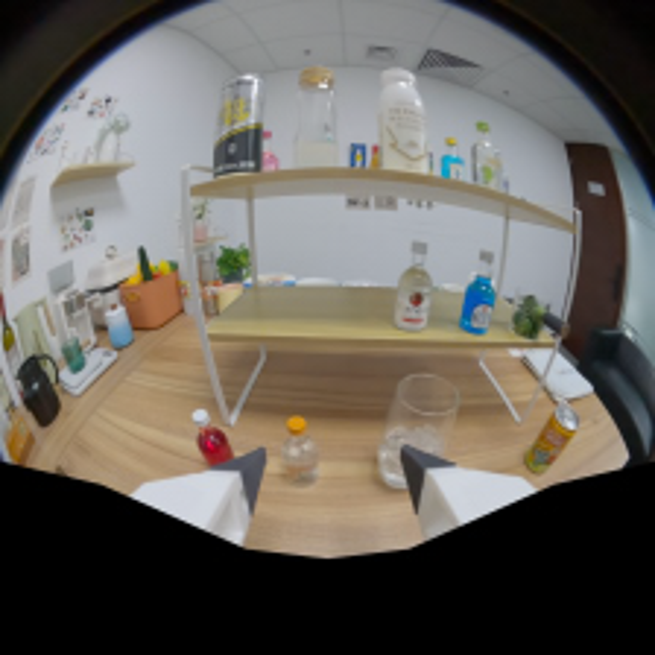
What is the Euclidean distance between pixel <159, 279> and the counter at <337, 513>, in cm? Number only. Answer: 71.4
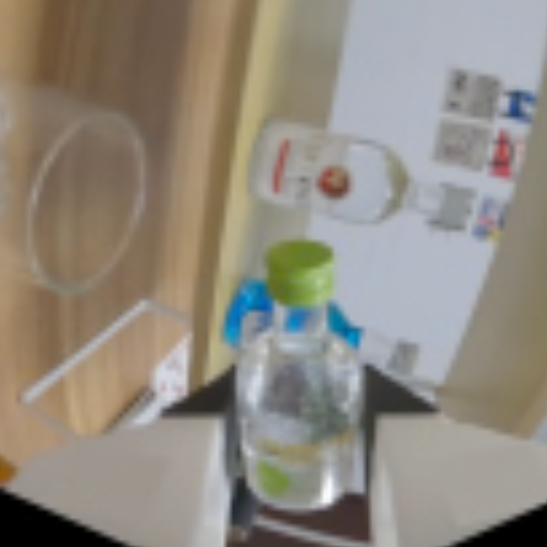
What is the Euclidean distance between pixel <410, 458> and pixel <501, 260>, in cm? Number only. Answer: 28.3
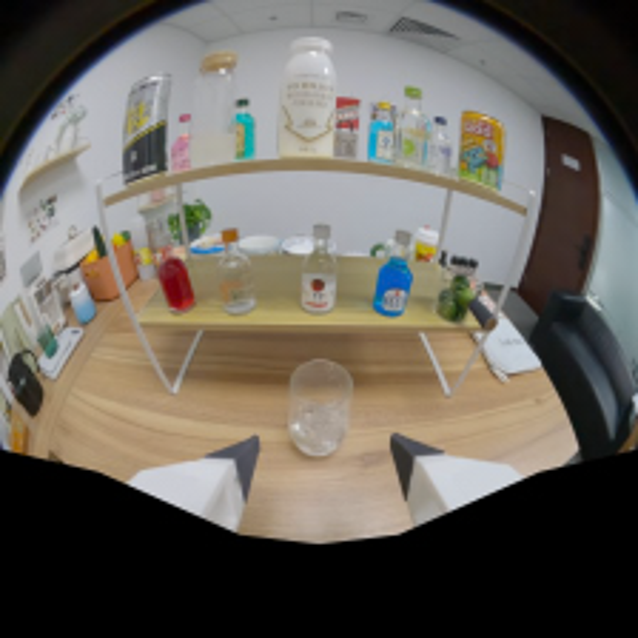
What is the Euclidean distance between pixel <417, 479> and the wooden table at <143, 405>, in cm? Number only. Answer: 42.8
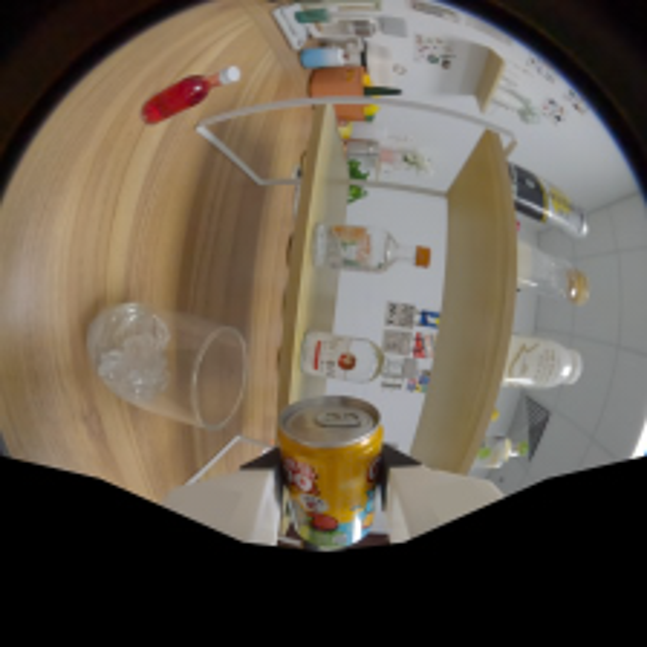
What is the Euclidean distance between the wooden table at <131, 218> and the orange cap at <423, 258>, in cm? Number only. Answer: 26.1
